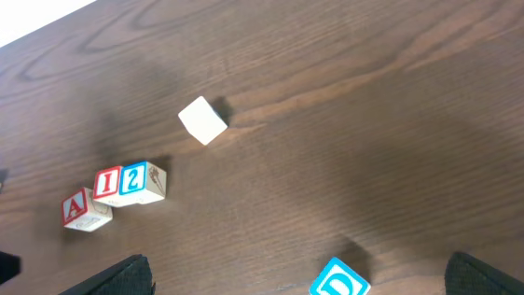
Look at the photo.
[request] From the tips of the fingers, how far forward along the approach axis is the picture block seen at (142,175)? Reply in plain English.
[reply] Along the tool axis, the picture block seen at (142,175) sits beyond the tool tip by 17.8 centimeters.
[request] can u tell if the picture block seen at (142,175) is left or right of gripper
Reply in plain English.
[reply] Aligning the TCP with the picture block seen at (142,175) requires a shift to the left.
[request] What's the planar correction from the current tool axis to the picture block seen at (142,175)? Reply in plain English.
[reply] The in-plane displacement from the gripper axis to the picture block seen at (142,175) amounts to 14.2 centimeters to the left and 5.3 centimeters down.
